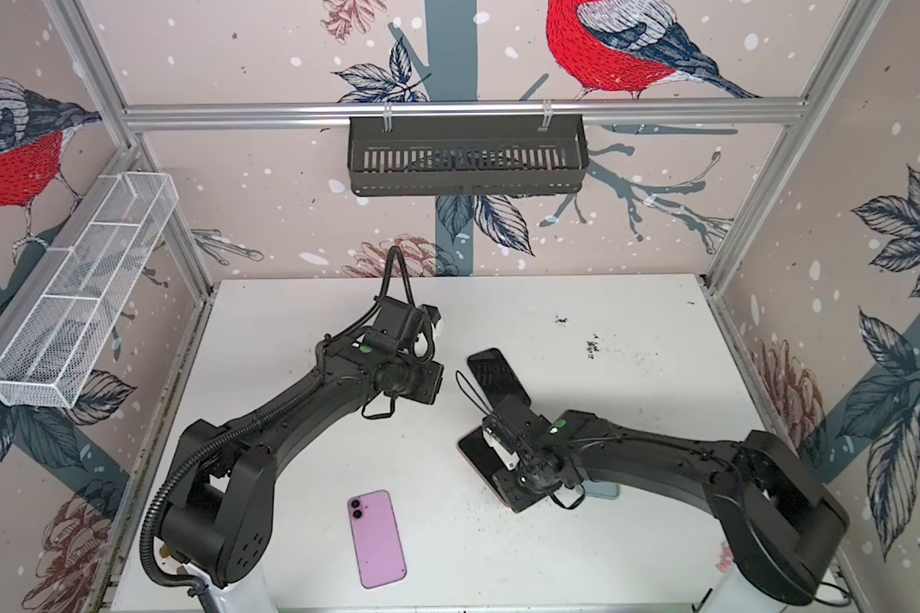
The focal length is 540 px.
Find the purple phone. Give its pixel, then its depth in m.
(378, 553), 0.855 m
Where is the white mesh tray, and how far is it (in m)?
(43, 363), 0.711 m
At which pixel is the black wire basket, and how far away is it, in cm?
(385, 158), 95.8 cm
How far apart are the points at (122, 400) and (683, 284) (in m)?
1.190
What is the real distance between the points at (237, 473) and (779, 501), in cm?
50.4
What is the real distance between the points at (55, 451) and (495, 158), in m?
0.909
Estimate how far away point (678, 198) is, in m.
1.107
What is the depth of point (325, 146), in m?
1.025
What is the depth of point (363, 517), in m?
0.890
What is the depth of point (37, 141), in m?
0.787
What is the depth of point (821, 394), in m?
0.935
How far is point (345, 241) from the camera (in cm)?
120.5
